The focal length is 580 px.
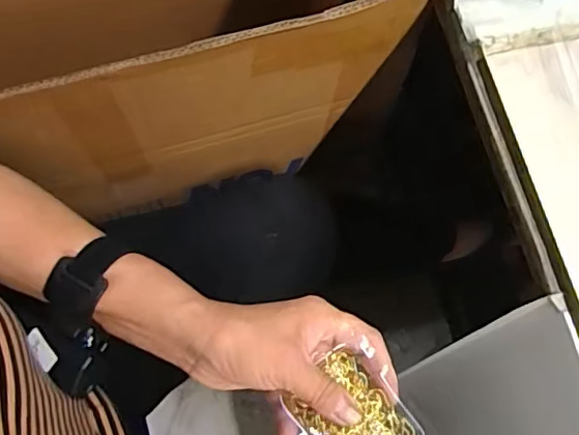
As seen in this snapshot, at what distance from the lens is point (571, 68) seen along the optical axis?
43.6cm

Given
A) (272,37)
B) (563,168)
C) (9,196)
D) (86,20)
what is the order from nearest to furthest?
(9,196)
(563,168)
(272,37)
(86,20)

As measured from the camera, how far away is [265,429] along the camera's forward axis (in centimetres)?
103.3

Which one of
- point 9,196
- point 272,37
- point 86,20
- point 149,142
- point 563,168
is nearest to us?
point 9,196

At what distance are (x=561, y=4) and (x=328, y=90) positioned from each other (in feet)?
0.686

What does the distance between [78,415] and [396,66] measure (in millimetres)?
412

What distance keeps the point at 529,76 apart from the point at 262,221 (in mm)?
275

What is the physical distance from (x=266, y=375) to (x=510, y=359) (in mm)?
177

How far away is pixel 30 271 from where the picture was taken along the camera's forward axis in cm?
36.0

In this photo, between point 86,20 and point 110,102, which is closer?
point 110,102

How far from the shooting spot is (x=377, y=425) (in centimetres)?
36.2

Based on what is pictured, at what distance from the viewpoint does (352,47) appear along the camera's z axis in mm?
506

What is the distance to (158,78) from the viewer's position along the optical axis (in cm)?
45.7

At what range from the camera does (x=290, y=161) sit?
687 mm

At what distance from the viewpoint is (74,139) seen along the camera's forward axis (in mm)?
511

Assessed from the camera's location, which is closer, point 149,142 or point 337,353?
point 337,353

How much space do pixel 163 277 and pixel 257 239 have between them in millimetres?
233

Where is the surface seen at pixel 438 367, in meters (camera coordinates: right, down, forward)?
(0.112, 0.113, 0.439)

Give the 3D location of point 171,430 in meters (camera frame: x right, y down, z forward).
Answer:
(-0.209, 0.376, 1.014)

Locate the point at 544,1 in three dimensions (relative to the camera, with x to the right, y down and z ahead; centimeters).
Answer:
(19.6, -16.7, 45.5)

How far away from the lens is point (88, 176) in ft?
1.917

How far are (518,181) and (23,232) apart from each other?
0.338 meters
